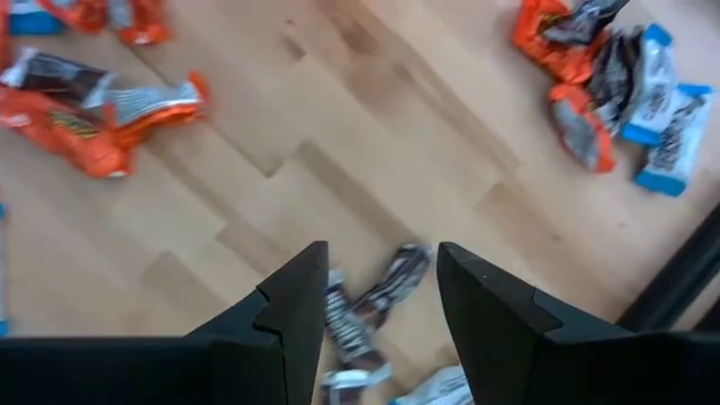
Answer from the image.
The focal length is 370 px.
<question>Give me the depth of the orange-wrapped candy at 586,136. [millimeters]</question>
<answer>Approximately 269 millimeters.</answer>
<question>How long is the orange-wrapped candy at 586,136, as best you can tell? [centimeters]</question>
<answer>7.4 centimeters.</answer>
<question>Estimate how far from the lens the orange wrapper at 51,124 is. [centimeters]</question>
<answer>Roughly 24.1 centimeters from the viewpoint.</answer>
